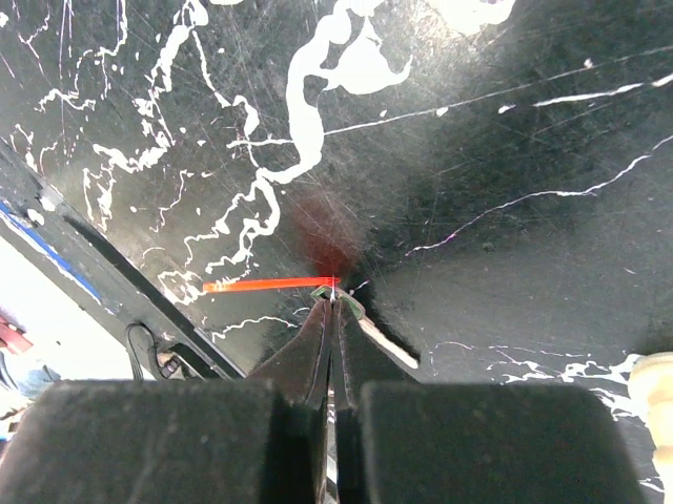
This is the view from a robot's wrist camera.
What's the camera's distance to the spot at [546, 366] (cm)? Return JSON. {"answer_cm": 13.5}
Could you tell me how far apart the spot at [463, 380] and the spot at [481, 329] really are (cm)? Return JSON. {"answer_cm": 3.3}
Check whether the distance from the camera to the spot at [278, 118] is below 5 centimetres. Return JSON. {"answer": false}
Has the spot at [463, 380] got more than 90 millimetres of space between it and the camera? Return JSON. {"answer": true}
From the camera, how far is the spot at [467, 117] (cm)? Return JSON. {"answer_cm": 9.7}
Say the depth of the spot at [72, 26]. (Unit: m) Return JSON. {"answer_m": 0.142}
